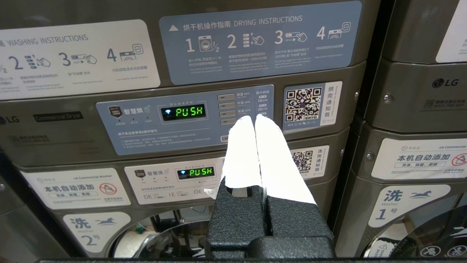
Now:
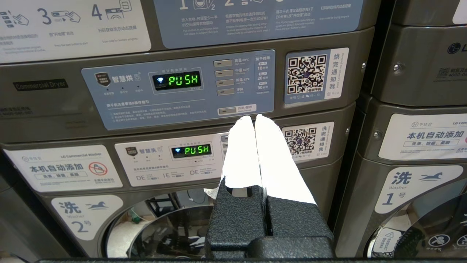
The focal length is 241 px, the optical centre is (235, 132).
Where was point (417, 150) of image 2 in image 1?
[407, 170]
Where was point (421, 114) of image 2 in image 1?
[410, 139]
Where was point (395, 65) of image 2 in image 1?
[385, 95]
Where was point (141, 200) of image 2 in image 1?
[148, 216]
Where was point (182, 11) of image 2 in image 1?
[189, 53]
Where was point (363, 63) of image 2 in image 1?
[356, 92]
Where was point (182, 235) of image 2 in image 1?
[183, 244]
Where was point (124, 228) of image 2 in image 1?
[130, 241]
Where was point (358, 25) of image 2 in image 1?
[350, 62]
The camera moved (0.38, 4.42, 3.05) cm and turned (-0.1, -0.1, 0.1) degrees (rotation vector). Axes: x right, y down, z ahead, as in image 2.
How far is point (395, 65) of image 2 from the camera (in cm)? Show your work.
Match in image 1: (385, 95)
Lens distortion: small
Corrected for the turn = (385, 95) rotated by (0.1, 0.1, -0.1) degrees = (386, 94)
Disparity in y = 94 − 65 = 29 px
Pixels from centre = 94 − 132 = -38 px
Depth = (focal length × move down − pixels from centre × move ahead) / disparity = (241 × 4.42 − (-38) × 3.05) / 29 = (1065.22 − (-115.9)) / 29 = 1181.12 / 29 = 40.7 cm
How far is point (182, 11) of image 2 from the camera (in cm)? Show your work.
Match in image 1: (189, 53)
Lens distortion: small
Corrected for the turn = (189, 53) rotated by (0.1, 0.1, -0.1) degrees = (189, 53)
Disparity in y = 53 − 11 = 42 px
Pixels from centre = 53 − 132 = -79 px
Depth = (focal length × move down − pixels from centre × move ahead) / disparity = (241 × 4.42 − (-79) × 3.05) / 42 = (1065.22 − (-240.95)) / 42 = 1306.17 / 42 = 31.1 cm
